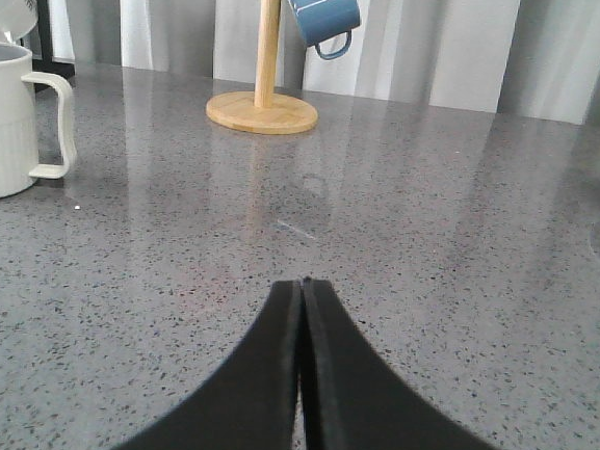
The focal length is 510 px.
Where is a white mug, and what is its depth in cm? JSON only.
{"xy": [6, 168], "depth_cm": 35.5}
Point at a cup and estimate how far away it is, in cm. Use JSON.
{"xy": [322, 0], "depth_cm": 52.4}
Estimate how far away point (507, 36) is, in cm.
67.5
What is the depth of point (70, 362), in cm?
23.9
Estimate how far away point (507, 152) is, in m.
0.577
